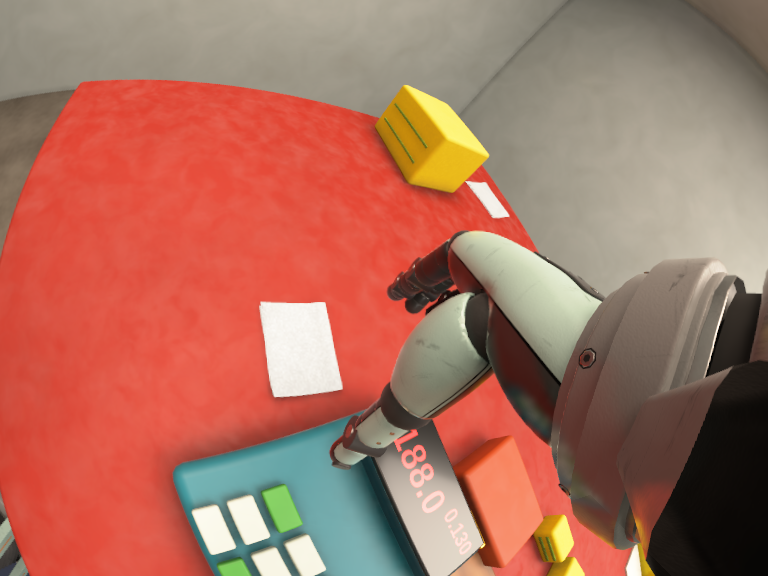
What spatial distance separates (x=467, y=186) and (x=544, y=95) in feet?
6.834

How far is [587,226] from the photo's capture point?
6.458 feet

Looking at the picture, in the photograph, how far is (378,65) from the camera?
77.61 inches

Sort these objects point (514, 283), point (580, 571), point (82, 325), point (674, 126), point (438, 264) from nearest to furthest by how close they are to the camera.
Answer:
point (514, 283), point (438, 264), point (82, 325), point (580, 571), point (674, 126)

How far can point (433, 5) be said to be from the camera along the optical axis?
155.1cm

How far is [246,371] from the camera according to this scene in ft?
1.032

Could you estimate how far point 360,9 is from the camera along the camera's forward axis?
57.77 inches

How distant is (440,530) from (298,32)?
2.416 m

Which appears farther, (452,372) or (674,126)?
(674,126)

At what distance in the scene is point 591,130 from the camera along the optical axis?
5.879ft

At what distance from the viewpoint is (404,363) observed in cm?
10.0

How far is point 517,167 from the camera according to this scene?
237.6 centimetres

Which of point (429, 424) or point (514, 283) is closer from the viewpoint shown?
point (514, 283)

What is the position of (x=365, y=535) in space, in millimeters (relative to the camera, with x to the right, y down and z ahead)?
(-19, 255, 243)

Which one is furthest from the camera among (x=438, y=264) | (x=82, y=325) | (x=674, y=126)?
(x=674, y=126)

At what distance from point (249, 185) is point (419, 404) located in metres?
0.466

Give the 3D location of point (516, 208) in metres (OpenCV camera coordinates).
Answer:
(1.160, -0.696, 2.445)

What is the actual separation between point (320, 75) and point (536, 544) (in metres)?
2.686

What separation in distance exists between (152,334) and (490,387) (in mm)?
530

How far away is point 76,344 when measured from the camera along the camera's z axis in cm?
20.7

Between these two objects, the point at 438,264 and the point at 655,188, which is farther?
the point at 655,188

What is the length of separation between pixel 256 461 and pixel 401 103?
31.09 inches

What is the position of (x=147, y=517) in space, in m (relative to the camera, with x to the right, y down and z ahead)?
(-0.230, 0.223, 0.172)
